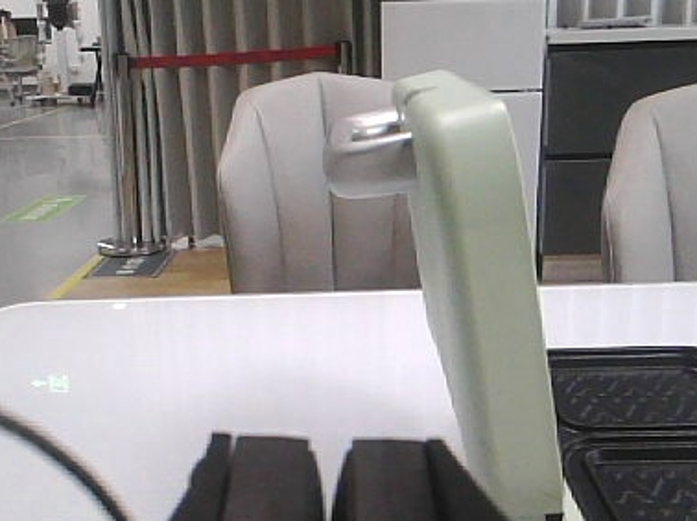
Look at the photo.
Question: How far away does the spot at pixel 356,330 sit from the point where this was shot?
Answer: 81.0 cm

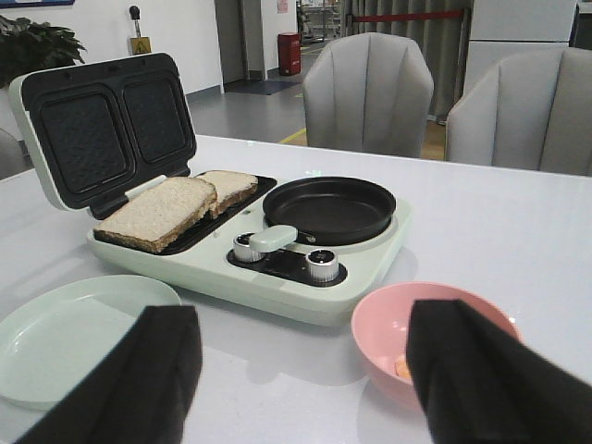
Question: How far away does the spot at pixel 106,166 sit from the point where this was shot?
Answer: 60.0 cm

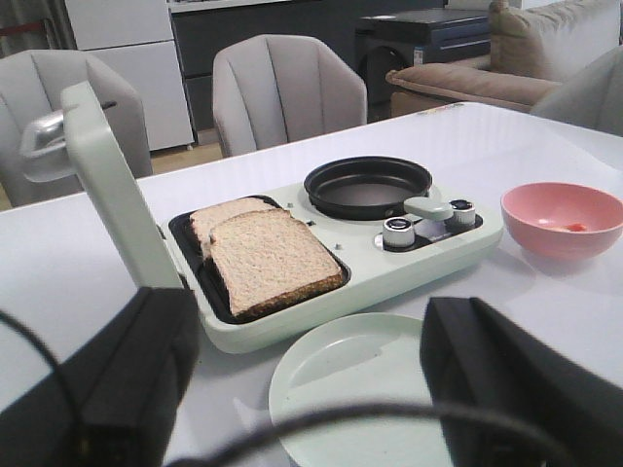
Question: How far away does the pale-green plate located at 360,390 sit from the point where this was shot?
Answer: 40.7 cm

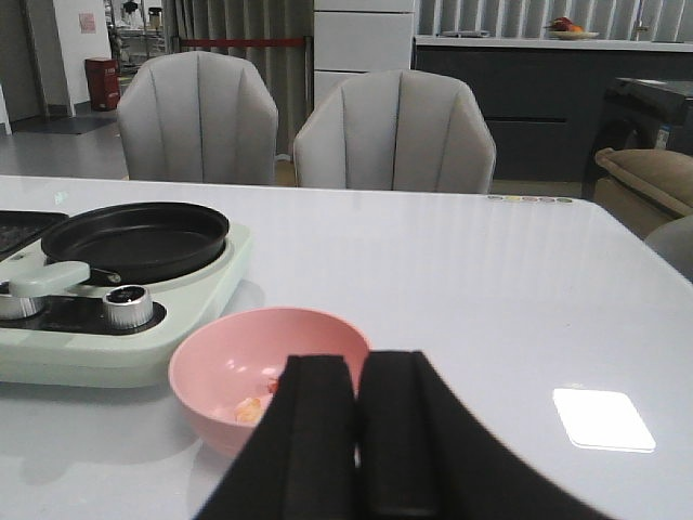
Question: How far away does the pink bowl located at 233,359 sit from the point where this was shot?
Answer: 39.2 cm

